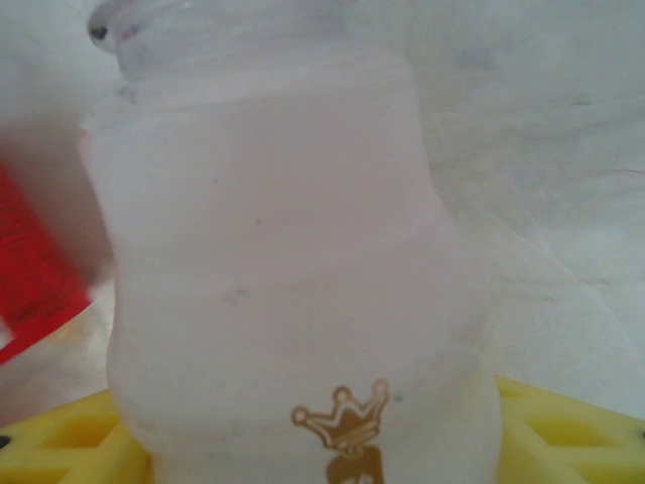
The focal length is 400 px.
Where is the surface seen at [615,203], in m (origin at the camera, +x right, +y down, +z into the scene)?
(0.094, -0.013, 0.124)

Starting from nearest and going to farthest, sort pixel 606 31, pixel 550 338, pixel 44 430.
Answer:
pixel 44 430 → pixel 606 31 → pixel 550 338

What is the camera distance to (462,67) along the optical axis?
11.5 cm

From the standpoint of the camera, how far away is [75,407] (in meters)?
0.07

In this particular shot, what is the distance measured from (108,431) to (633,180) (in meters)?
0.15

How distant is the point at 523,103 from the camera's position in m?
0.12

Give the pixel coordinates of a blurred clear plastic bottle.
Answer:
(292, 283)

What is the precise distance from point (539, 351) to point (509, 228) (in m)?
0.05

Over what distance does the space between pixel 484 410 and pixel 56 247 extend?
0.437 ft

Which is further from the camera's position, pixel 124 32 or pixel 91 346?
pixel 91 346

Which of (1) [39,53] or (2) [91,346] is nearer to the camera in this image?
(1) [39,53]

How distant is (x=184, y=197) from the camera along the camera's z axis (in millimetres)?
66

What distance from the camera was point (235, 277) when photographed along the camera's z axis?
0.202ft

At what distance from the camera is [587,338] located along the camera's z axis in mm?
136

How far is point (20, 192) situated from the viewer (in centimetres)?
12.8

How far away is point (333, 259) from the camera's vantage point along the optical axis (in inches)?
2.47

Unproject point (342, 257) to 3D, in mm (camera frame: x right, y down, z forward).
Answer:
(4, 2, 63)

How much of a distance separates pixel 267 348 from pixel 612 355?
139 millimetres
